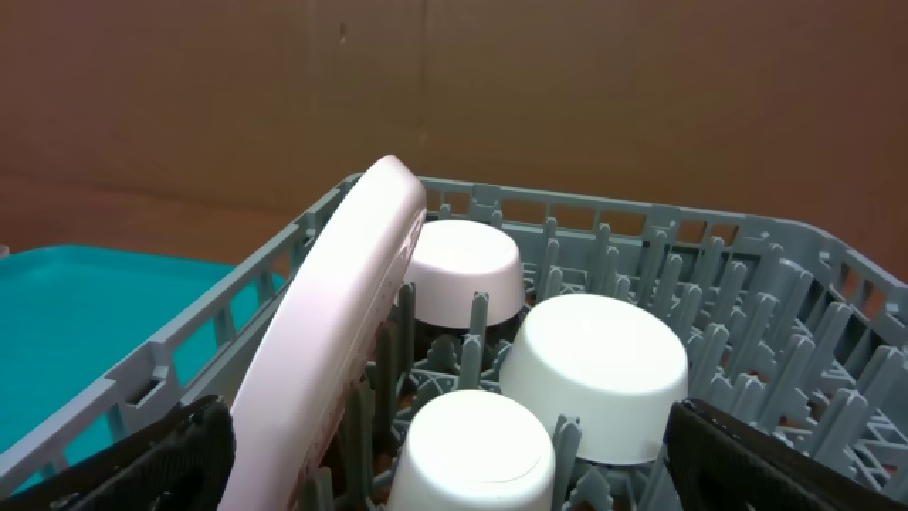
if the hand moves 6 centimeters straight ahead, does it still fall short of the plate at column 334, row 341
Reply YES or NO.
NO

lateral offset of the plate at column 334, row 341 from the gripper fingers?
left by 3.5 centimeters

